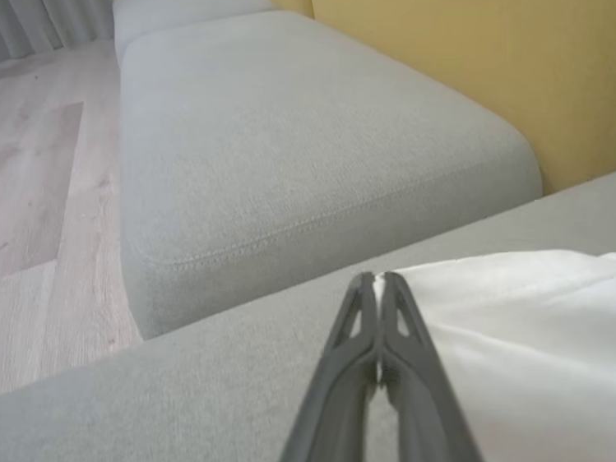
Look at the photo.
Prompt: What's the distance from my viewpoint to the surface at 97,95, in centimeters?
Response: 203.4

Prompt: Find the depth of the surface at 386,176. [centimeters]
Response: 47.6

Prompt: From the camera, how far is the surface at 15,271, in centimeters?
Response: 104.7

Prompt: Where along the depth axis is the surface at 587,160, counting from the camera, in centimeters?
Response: 51.4

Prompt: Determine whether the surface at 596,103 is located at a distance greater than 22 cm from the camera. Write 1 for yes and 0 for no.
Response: 1

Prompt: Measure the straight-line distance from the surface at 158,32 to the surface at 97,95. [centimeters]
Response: 99.4

